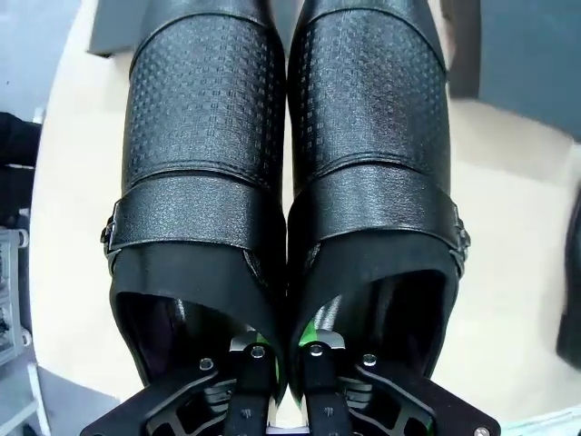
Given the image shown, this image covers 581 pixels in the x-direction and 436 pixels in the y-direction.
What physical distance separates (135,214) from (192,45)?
0.07 m

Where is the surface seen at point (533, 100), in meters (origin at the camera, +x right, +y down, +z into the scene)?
(0.258, -0.130, 0.265)

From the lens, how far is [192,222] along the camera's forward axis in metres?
0.10

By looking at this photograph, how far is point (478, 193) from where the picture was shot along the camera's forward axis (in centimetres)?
33.2

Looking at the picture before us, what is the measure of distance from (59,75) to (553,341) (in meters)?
0.76

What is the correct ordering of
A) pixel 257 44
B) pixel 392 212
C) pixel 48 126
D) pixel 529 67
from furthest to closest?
1. pixel 48 126
2. pixel 529 67
3. pixel 257 44
4. pixel 392 212

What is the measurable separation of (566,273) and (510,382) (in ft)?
0.55

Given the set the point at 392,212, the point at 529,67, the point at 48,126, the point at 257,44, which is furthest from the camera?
the point at 48,126

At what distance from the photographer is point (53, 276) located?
1.082ft

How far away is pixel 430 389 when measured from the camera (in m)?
0.08

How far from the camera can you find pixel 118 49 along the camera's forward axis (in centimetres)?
26.6

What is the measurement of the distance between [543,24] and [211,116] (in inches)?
15.12

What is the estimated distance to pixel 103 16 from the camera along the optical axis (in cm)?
25.5

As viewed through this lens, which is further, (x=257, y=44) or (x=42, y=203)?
(x=42, y=203)

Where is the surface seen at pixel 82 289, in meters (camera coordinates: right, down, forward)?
(-0.245, 0.078, 0.330)

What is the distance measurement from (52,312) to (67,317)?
0.03 m

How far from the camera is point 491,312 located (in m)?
0.33

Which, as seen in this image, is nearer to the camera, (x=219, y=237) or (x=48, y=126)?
(x=219, y=237)

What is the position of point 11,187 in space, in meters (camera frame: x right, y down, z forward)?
(-0.985, -0.125, 0.860)

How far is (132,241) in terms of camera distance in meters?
0.10

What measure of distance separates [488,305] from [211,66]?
38.0 cm

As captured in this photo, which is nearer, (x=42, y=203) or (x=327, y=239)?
(x=327, y=239)

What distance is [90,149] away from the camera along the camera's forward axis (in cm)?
32.7
